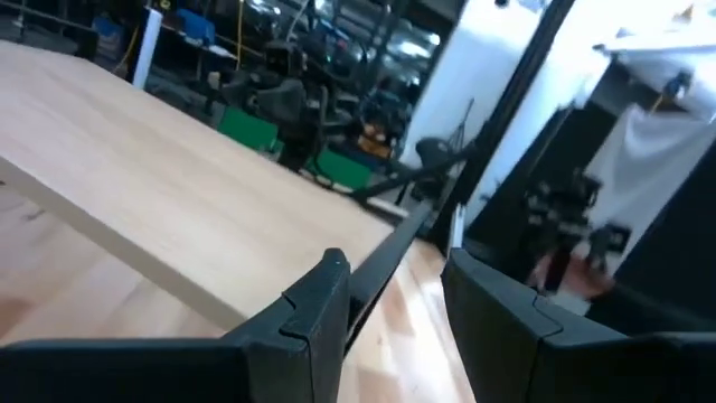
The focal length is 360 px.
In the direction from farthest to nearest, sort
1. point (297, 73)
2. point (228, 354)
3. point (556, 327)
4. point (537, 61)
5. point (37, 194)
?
1. point (537, 61)
2. point (297, 73)
3. point (37, 194)
4. point (556, 327)
5. point (228, 354)

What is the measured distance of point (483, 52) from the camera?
2.53m

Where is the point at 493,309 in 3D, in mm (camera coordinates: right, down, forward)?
(26, 21, 72)

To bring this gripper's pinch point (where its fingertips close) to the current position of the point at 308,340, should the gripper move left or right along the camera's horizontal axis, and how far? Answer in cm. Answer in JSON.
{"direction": "left", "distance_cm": 1.9}

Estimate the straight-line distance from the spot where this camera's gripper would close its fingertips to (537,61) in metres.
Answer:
0.82

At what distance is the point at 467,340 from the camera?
8.6 cm

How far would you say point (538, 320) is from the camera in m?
0.06

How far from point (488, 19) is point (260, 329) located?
9.524ft

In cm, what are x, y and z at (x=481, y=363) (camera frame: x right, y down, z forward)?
(2.6, 3.5, 7.9)

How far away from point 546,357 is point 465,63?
2781 mm

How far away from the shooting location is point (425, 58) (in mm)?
2537

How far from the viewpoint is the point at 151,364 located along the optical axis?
36 millimetres

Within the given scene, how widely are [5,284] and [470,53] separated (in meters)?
2.73

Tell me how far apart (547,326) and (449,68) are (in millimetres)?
2736

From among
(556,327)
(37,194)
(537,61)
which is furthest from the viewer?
(537,61)

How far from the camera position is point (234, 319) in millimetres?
186

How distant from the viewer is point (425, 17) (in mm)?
2487

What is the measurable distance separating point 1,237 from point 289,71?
1.258ft

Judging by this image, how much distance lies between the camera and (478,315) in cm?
7.9

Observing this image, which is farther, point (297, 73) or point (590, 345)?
point (297, 73)

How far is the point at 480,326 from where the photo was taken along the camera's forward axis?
7.9 centimetres

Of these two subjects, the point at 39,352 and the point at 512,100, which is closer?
the point at 39,352

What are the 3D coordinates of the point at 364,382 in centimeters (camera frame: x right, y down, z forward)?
(0.3, 17.8, 36.1)

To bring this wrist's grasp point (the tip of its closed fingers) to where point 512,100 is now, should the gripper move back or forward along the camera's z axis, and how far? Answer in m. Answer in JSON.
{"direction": "forward", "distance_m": 0.671}

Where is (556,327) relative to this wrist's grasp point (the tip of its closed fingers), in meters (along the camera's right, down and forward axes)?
(0.023, 0.002, -0.049)

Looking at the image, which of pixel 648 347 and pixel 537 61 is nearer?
pixel 648 347

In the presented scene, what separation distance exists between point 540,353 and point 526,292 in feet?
0.07
